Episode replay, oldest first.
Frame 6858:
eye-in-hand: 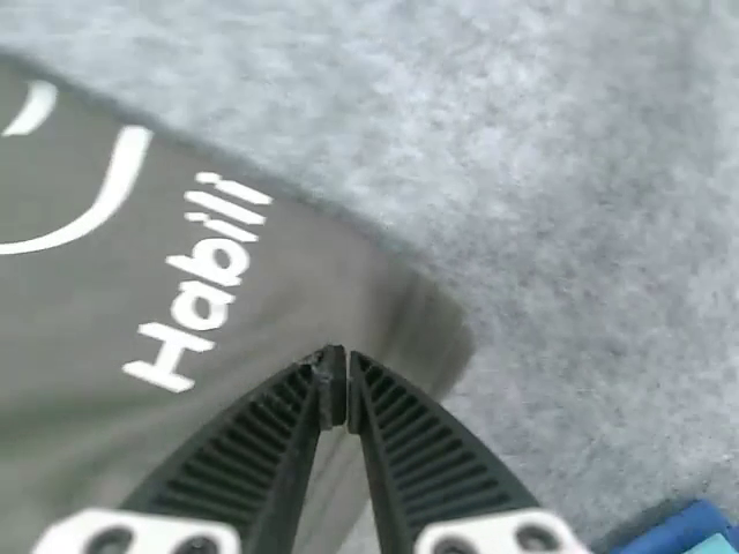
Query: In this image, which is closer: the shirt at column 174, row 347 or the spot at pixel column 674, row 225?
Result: The shirt at column 174, row 347.
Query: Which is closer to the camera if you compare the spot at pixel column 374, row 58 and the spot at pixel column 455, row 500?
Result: The spot at pixel column 455, row 500.
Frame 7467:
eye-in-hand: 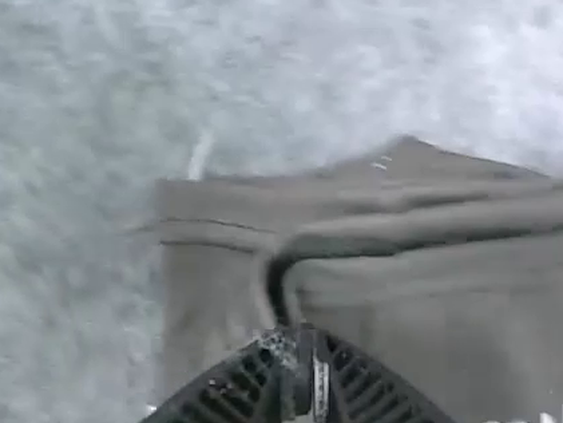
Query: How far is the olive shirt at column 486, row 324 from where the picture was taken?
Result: 16.9 centimeters.
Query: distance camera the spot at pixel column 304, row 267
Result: 17.0 centimeters.
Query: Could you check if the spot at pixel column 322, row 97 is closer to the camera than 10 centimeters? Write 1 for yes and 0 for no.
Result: 0
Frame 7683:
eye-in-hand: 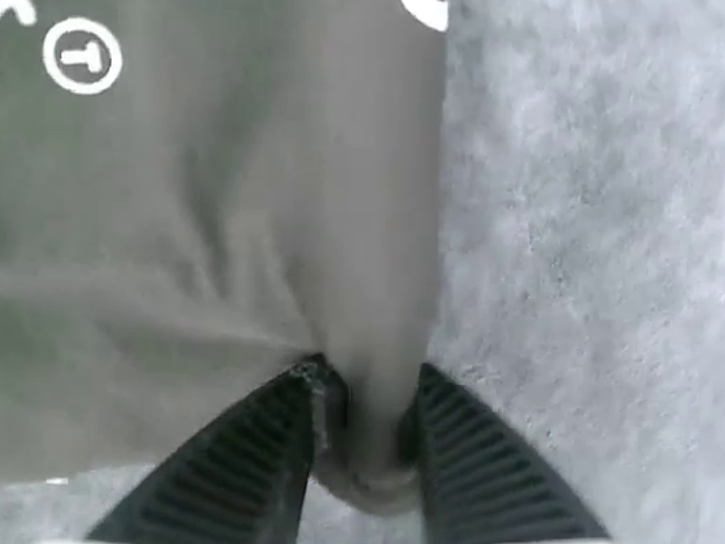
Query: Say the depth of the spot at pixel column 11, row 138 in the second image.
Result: 17.6 centimeters.
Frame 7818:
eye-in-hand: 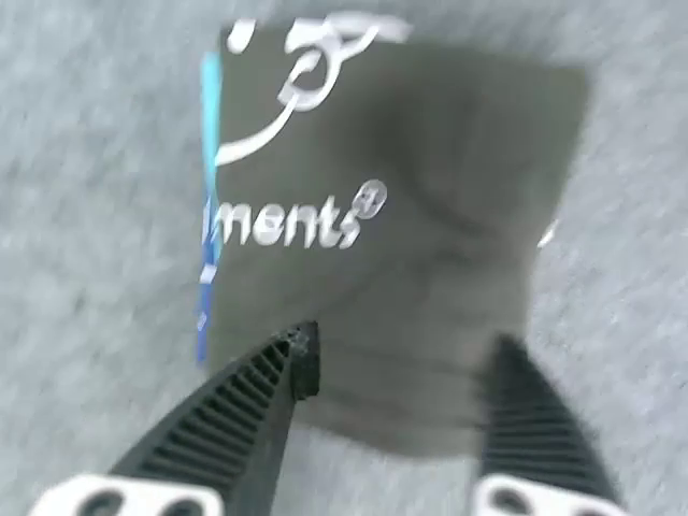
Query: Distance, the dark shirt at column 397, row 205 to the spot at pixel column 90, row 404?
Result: 19.4 centimeters.
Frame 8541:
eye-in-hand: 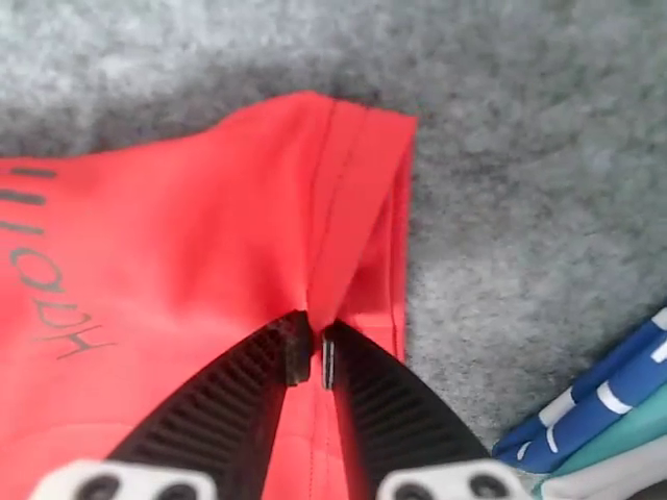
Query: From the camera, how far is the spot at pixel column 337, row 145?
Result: 10.2 centimeters.
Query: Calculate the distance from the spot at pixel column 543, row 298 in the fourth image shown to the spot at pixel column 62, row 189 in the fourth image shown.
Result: 27.2 centimeters.
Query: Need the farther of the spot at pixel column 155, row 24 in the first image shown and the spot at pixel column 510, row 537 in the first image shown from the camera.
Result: The spot at pixel column 155, row 24 in the first image shown.
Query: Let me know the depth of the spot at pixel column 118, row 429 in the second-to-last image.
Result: 26.3 centimeters.
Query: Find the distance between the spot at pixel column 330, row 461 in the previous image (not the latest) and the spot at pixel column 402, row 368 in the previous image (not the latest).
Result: 10.2 centimeters.
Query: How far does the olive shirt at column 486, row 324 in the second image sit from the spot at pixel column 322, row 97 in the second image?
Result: 8.2 centimeters.
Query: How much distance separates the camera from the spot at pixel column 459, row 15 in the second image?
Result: 17.6 centimeters.
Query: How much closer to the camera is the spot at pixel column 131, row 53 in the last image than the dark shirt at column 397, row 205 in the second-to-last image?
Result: 12.3 centimeters.
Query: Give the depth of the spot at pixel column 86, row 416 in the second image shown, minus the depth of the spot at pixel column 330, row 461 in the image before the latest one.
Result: -9.0 centimeters.
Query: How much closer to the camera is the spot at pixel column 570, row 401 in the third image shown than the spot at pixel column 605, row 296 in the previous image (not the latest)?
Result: 10.4 centimeters.
